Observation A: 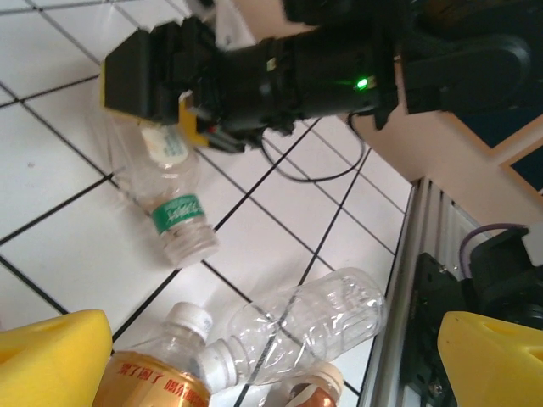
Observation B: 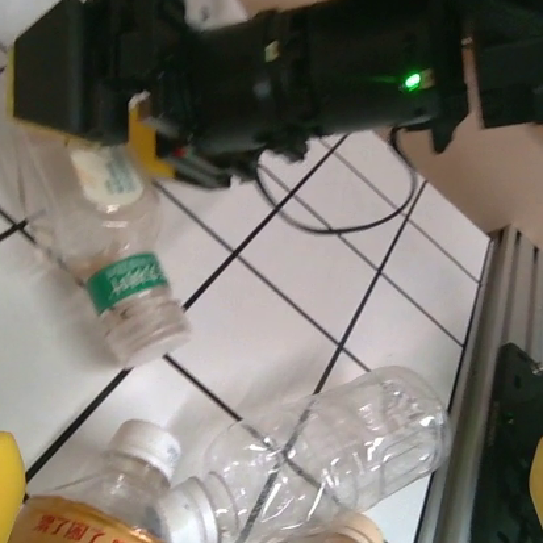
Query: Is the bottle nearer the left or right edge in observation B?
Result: left
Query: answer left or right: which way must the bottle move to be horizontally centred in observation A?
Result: right
